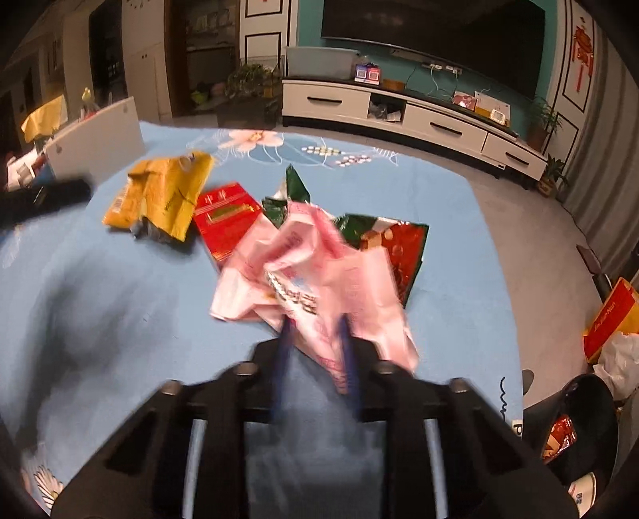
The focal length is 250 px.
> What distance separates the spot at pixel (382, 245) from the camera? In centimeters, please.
15.2
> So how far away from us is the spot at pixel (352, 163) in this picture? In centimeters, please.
31.2
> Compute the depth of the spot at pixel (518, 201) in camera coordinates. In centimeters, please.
121.0
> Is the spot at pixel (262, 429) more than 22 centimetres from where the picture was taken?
No.
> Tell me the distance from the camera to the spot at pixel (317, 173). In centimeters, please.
28.7
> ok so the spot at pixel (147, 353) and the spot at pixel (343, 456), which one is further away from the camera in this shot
spot at pixel (147, 353)
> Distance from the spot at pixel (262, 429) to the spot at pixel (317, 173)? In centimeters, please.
26.8
